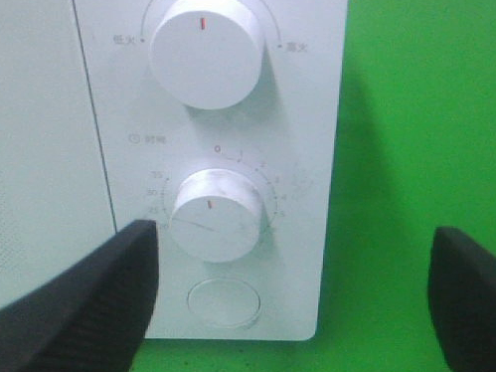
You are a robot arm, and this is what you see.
> Is it an upward or downward move in the gripper's image to point at the round button near x=223, y=302?
down
> Lateral shift needed to align the end effector with the round button near x=223, y=302 (meters)? Positive means right.
-0.034
> Ignoring left-right and up-down, how far ahead of the fingers along the tool axis is the round button near x=223, y=302 (meters)?
0.091
